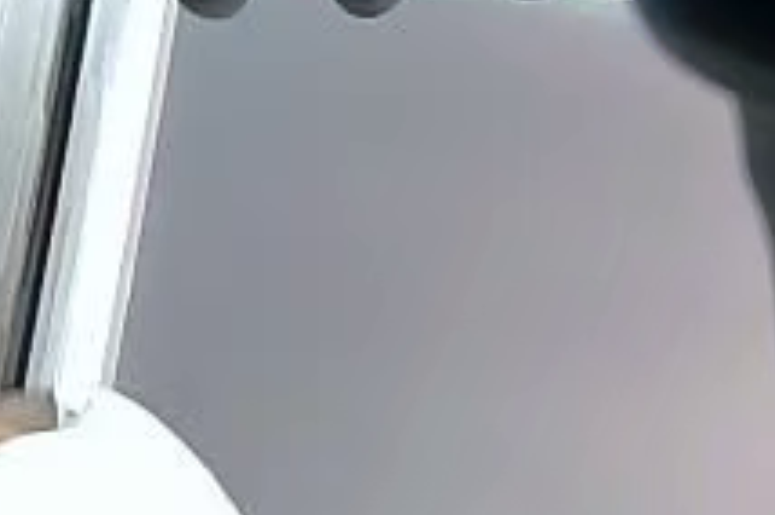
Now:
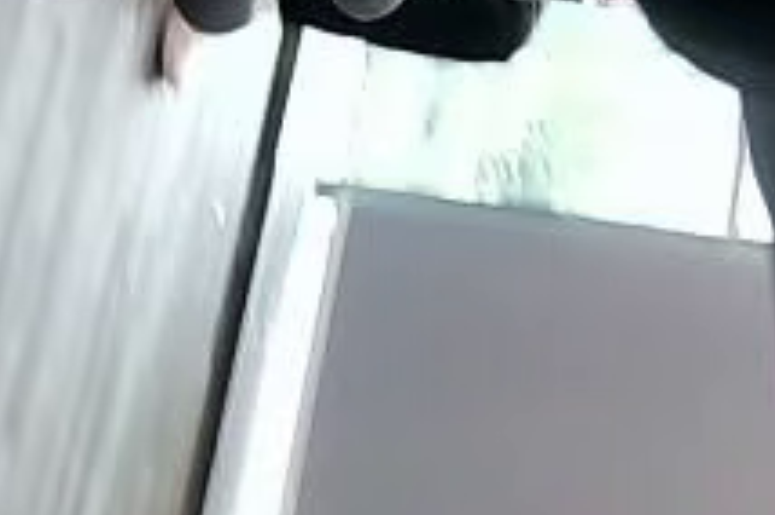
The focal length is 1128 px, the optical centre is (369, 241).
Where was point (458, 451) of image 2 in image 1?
[300, 203]
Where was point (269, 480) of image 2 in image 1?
[112, 235]
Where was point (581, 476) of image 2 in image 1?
[418, 225]
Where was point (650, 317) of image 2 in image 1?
[486, 70]
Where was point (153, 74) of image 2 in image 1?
out of view
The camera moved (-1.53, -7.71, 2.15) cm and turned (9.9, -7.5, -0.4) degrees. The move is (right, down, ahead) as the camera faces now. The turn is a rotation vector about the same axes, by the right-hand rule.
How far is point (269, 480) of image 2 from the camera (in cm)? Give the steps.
Match in image 1: (112, 235)
Lens distortion: small
Without the rotation = (112, 235) rotated by (-9.9, 7.5, 0.4) degrees = (261, 429)
Disparity in y = 429 − 480 = -51 px
Pixels from centre = 429 − 241 = 188 px
Depth = (focal length × move down − pixels from centre × move ahead) ÷ disparity = (1128 × (-7.71) − 188 × 2.15) ÷ (-51) = (-8696.88 − 404.2) ÷ (-51) = -9101.08 ÷ (-51) = 178.5 cm
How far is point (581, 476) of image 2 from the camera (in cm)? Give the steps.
Match in image 1: (418, 225)
Lens distortion: small
Without the rotation = (418, 225) rotated by (-9.9, 7.5, 0.4) degrees = (569, 424)
Disparity in y = 424 − 476 = -52 px
Pixels from centre = 424 − 241 = 183 px
Depth = (focal length × move down − pixels from centre × move ahead) ÷ disparity = (1128 × (-7.71) − 183 × 2.15) ÷ (-52) = (-8696.88 − 393.45) ÷ (-52) = -9090.33 ÷ (-52) = 174.8 cm
